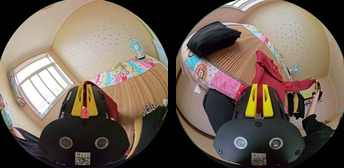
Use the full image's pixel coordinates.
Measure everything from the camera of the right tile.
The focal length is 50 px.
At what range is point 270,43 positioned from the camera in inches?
48.34

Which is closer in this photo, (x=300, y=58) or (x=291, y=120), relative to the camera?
(x=300, y=58)

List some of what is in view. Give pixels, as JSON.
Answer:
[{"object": "black pillow", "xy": [212, 37]}, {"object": "patchwork cartoon-monkey quilt", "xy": [202, 67]}]

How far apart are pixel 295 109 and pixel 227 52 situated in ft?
3.518

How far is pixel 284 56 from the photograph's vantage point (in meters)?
1.616

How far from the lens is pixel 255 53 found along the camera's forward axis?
45.6 centimetres

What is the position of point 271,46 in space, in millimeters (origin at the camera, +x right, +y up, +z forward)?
(310, 1125, 1150)

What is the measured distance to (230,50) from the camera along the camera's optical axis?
0.834 ft

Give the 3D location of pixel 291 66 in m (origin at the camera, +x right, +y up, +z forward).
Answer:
(1.280, 0.770, 1.727)

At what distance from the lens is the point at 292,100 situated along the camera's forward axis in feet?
2.321

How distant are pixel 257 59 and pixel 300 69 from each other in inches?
77.49

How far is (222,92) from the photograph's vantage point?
0.653 feet

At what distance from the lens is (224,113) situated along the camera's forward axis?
167 millimetres

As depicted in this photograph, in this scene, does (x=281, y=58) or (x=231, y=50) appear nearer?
(x=231, y=50)

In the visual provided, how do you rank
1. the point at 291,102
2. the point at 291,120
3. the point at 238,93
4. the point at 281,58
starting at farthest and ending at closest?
the point at 291,120, the point at 281,58, the point at 291,102, the point at 238,93

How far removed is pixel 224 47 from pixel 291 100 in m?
1.046

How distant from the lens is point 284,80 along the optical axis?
917mm

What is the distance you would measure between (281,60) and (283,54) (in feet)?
1.731
